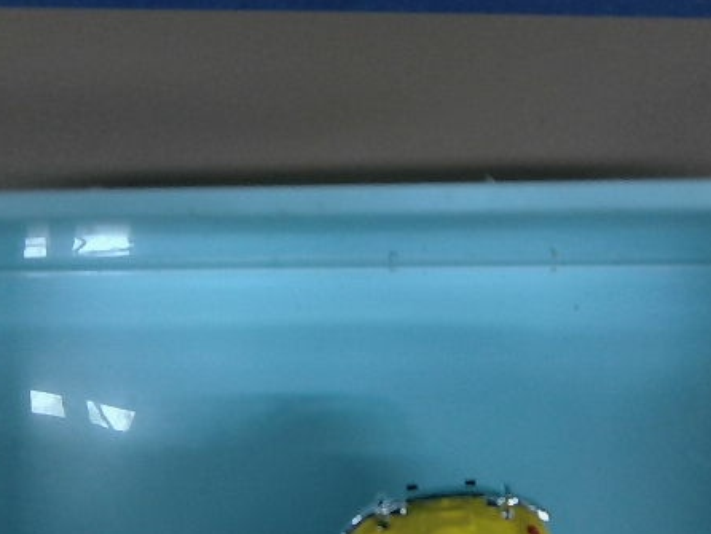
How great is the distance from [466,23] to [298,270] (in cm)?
8.4

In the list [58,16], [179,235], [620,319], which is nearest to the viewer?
[179,235]

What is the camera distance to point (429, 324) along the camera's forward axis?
0.206 meters

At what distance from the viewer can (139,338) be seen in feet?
0.706

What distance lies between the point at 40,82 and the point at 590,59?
0.159m

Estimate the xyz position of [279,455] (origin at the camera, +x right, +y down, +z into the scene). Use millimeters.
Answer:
(-22, 54, 210)

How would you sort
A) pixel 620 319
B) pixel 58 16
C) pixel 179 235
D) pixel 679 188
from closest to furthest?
1. pixel 679 188
2. pixel 179 235
3. pixel 620 319
4. pixel 58 16

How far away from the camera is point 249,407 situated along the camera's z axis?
211mm

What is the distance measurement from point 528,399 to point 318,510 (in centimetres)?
6.7

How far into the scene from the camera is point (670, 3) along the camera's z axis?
201mm

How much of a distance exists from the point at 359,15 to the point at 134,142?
75mm

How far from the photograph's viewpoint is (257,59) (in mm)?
214

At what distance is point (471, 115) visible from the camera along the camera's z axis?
207mm

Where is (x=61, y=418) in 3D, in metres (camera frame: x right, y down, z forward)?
(-0.086, 0.044, 0.218)

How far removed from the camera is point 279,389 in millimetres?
210

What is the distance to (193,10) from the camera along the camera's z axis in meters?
0.217

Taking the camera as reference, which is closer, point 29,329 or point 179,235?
point 179,235

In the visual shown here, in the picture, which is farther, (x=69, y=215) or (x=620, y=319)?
(x=620, y=319)

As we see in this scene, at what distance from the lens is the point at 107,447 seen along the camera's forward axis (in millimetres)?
216

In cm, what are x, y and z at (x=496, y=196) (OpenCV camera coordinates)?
(2.0, -1.0, 10.4)

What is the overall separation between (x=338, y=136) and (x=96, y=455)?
11.6 centimetres

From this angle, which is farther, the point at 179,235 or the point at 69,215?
the point at 179,235

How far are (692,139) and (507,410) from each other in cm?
9.1
